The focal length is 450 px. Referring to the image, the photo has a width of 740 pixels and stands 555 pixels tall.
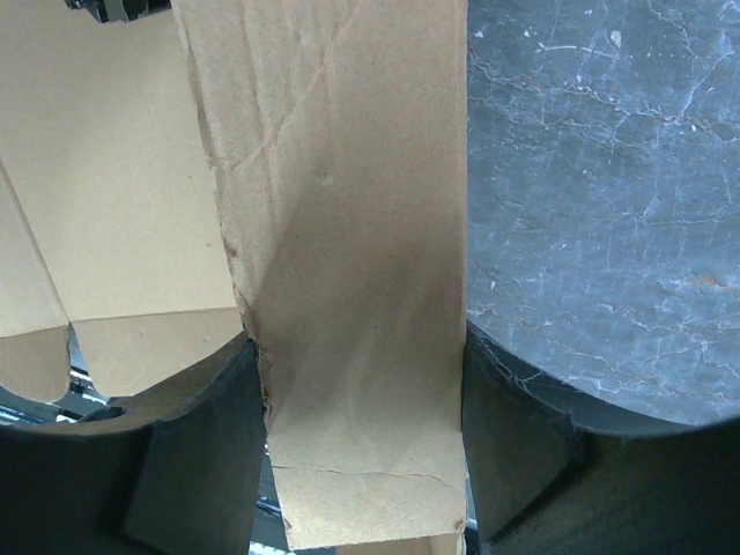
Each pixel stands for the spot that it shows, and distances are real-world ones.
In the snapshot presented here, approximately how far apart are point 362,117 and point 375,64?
11 mm

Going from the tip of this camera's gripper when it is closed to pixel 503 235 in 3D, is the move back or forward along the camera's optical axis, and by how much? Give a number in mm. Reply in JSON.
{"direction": "forward", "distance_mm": 150}

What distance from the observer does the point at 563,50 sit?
254mm

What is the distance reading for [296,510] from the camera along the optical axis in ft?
0.455

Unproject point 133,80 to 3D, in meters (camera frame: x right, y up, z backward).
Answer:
(-0.133, 0.112, -0.251)

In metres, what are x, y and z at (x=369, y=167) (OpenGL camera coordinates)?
(0.000, 0.025, -0.102)

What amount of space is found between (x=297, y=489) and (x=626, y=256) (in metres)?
0.271

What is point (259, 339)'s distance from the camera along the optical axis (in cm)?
12.3

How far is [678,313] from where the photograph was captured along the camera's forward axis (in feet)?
1.064

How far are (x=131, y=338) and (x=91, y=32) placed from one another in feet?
0.623

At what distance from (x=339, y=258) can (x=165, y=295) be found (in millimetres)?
232

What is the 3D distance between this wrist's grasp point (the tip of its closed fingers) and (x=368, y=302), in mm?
37

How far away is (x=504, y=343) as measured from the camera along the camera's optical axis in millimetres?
333

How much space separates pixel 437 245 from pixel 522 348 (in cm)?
25.3

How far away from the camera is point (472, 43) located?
25.3cm

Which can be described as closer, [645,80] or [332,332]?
[332,332]

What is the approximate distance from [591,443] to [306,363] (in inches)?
3.01

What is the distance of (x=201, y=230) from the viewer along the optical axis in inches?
11.22

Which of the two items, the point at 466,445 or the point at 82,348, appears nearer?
the point at 466,445

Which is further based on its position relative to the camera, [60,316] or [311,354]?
[60,316]

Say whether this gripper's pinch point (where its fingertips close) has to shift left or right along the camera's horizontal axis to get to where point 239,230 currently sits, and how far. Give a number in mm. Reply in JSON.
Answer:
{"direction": "left", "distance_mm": 29}

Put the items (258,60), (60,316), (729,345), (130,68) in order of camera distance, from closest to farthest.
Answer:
(258,60) < (130,68) < (60,316) < (729,345)

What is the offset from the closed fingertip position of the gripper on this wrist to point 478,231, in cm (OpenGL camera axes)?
(7.3, 4.8, -14.8)

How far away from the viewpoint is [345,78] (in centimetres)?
9.5

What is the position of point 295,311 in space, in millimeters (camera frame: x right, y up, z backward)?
(-19, -8, -115)

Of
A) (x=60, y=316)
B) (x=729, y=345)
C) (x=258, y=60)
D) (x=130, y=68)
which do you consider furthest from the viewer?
(x=729, y=345)

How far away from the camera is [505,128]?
27.2 centimetres
